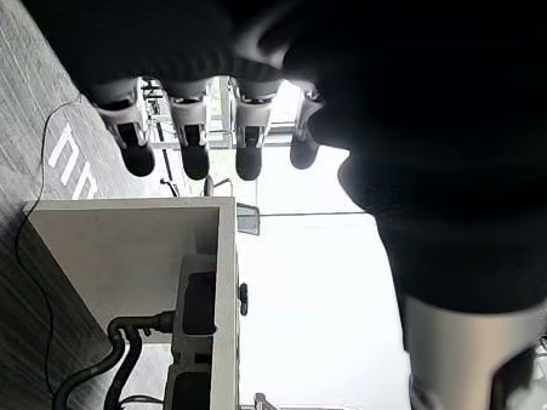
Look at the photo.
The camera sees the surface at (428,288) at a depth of 7 cm.
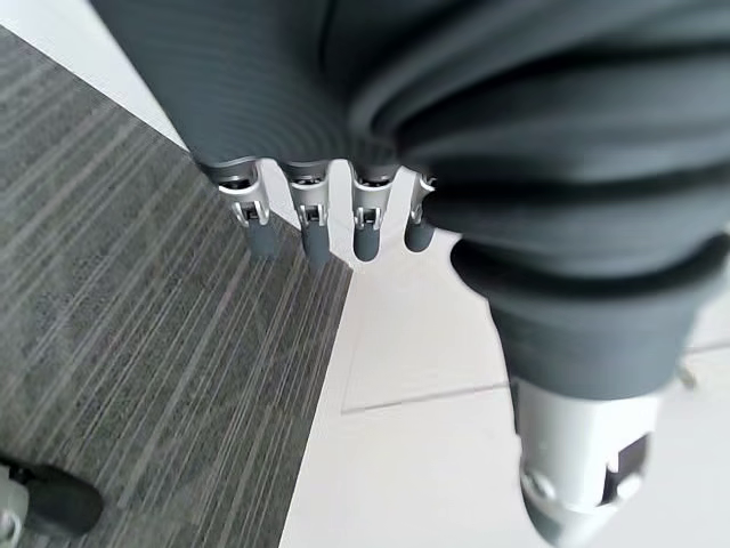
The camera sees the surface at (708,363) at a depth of 29 cm.
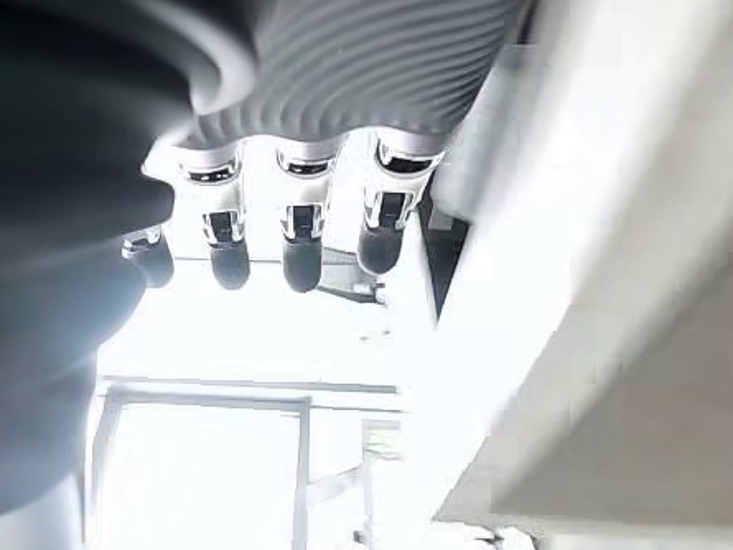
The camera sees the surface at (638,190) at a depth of 22 cm.
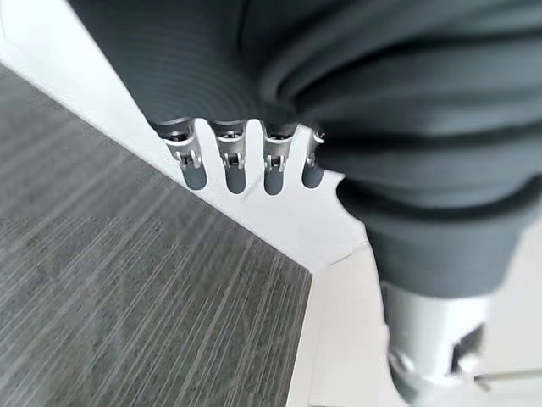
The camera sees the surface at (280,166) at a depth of 17 cm.
